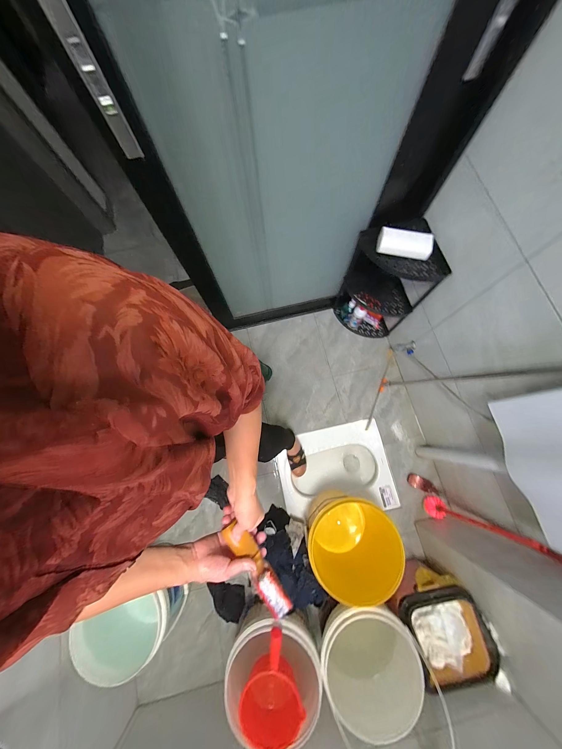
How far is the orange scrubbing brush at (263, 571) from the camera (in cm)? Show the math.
Edges: (228, 524), (287, 614)
Real size across the view ≈ 20.9 cm
Apparent size = √((287 - 228)² + (614 - 524)²) = 108 px
Focal length ≈ 240 px
Distance = focal length × real size / apparent size = 240 × 20.9 / 108 = 46.4 cm
